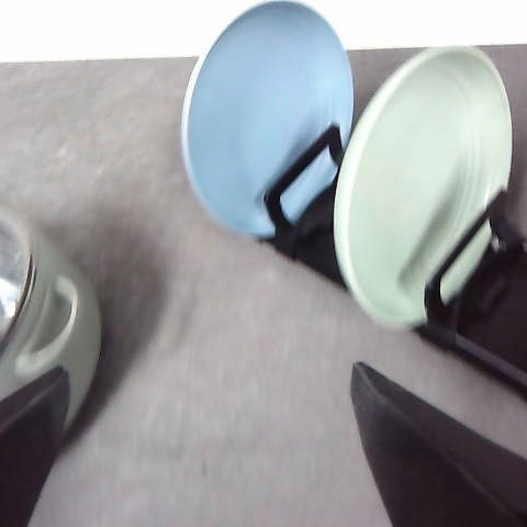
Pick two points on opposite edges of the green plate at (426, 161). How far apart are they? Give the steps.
Real size ≈ 18.8 cm
Opposite edges: (350, 288), (489, 59)
Size in the image = √((489 - 350)² + (288 - 59)²) = 268 px
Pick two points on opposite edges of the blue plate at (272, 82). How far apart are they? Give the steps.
Real size ≈ 19.1 cm
Opposite edges: (198, 194), (331, 29)
Size in the image = √((331 - 198)² + (194 - 29)²) = 212 px
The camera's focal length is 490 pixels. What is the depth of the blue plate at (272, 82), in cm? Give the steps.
Distance = focal length · real size / size in the image = 490 · 19.1 / 212 = 44.1 cm
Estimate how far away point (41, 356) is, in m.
0.362
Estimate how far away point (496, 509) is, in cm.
7.2
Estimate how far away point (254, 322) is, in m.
0.467
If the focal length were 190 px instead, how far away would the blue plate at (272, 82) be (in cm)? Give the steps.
Distance = focal length · real size / size in the image = 190 · 19.1 / 212 = 17.1 cm
